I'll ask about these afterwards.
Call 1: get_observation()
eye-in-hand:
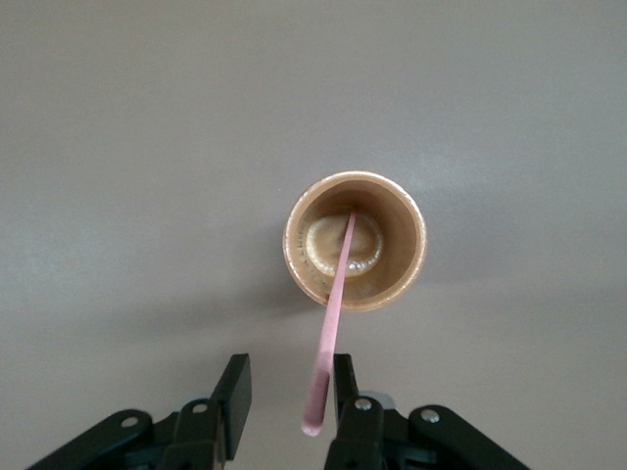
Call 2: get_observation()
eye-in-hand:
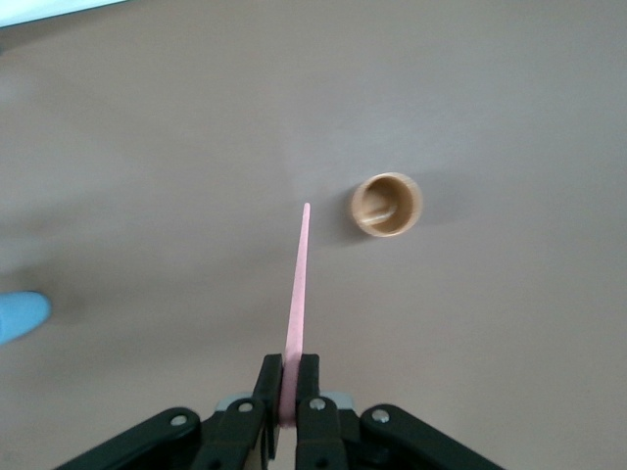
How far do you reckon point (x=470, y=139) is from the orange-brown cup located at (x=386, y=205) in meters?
0.170

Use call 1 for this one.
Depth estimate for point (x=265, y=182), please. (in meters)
0.342

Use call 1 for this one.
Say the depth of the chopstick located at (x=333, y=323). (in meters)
0.186

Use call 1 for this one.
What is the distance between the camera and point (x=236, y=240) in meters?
0.343

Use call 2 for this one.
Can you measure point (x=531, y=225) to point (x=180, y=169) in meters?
0.568

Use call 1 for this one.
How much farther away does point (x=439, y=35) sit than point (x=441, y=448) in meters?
0.243

